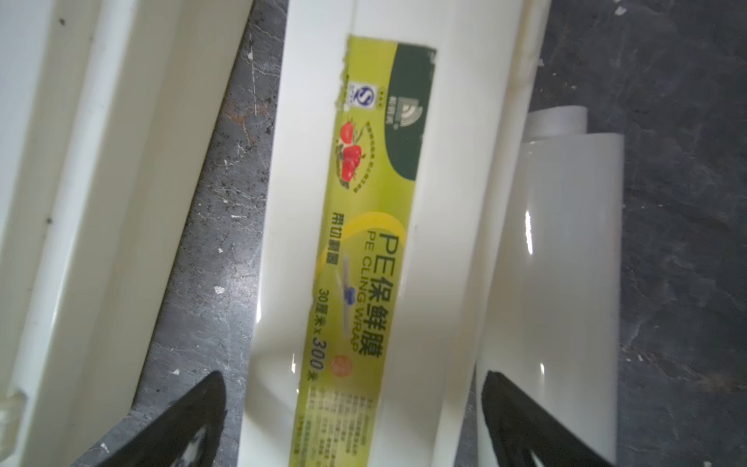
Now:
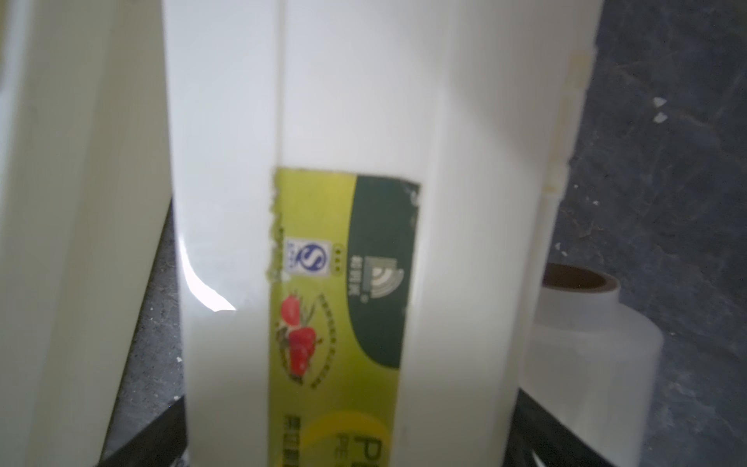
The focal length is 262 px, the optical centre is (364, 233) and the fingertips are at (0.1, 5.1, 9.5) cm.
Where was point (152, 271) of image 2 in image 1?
[202, 170]
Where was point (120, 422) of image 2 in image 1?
[167, 314]
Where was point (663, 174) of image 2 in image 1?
[630, 58]
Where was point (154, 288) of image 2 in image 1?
[203, 185]
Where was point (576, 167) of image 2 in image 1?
[552, 58]
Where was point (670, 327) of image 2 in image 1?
[656, 199]
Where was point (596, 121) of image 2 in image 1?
[565, 18]
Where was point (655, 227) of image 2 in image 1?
[630, 105]
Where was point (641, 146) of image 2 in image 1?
[607, 36]
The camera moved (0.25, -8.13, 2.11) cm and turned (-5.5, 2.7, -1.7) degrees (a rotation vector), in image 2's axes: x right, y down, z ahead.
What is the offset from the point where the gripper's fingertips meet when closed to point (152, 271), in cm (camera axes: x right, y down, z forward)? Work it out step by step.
In image 1: (202, 170)
Lens distortion: small
Corrected for the turn = (202, 170) rotated by (5.5, -2.7, 1.7) degrees = (182, 135)
Disparity in y = 135 - 271 = -136 px
Pixels from centre = 135 - 233 = -98 px
Depth = (focal length * move down - pixels from centre * move ahead) / disparity = (262 * (-8.13) - (-98) * 2.11) / (-136) = (-2130.06 - (-206.78)) / (-136) = -1923.28 / (-136) = 14.1 cm
Right of the camera = (x - centre x) * depth / focal length = (152 - 364) * 14.1 / 262 = -11.4 cm
Down from the camera = (y - centre y) * depth / focal length = (271 - 233) * 14.1 / 262 = 2.0 cm
Offset = (right, down, depth) - fingertips = (-11.4, 2.0, 14.1) - (0.1, 5.1, 9.5) = (-11.5, -3.1, 4.6) cm
Would closing now pinch that exact spot? no
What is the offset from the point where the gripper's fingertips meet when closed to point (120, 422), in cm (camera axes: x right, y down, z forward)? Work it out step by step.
In image 1: (167, 314)
Lens distortion: small
Corrected for the turn = (167, 314) rotated by (5.5, -2.7, 1.7) degrees = (150, 284)
Disparity in y = 284 - 422 = -138 px
Pixels from centre = 284 - 233 = 51 px
Depth = (focal length * move down - pixels from centre * move ahead) / disparity = (262 * (-8.13) - 51 * 2.11) / (-138) = (-2130.06 - 107.61) / (-138) = -2237.67 / (-138) = 16.2 cm
Right of the camera: about -15.1 cm
Down from the camera: about 10.9 cm
Offset = (right, down, depth) - fingertips = (-15.1, 10.9, 16.2) - (0.1, 5.1, 9.5) = (-15.2, 5.8, 6.7) cm
Would closing now pinch that exact spot? no
